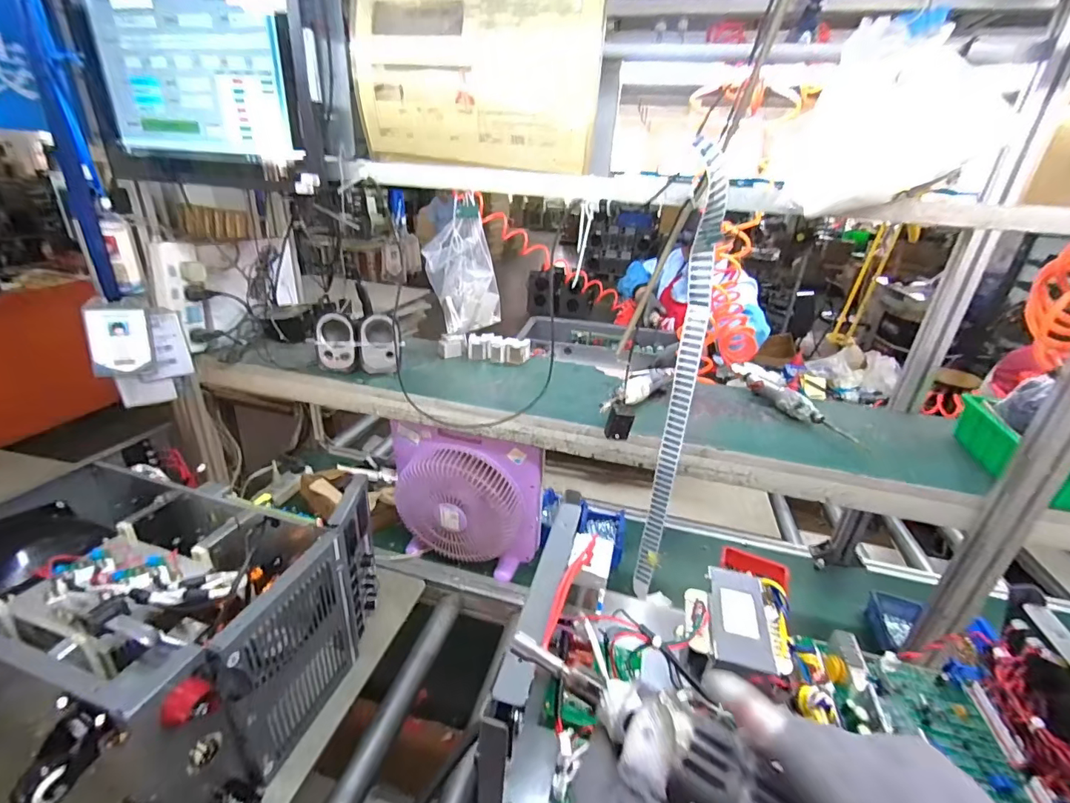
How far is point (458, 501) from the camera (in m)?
0.91
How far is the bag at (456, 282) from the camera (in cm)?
109.3
